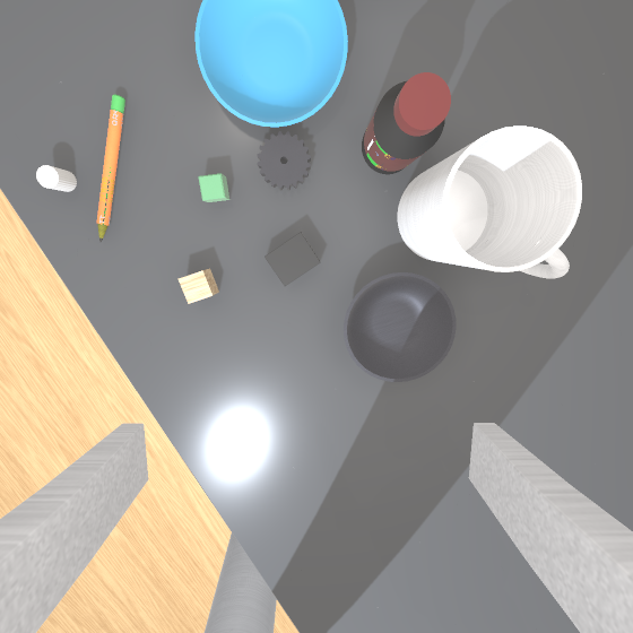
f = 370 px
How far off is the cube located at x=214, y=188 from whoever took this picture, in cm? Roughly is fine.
about 29 centimeters
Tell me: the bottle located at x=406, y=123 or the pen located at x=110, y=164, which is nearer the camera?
the bottle
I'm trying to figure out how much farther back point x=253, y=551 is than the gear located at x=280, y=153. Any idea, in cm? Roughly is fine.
about 9 centimeters
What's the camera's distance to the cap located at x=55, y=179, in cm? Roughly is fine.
about 29 centimeters
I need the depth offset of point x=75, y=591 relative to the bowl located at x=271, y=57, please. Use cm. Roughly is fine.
about 97 centimeters
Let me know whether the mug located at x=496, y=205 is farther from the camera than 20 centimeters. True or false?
true
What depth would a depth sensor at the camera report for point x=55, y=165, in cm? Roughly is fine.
about 31 centimeters
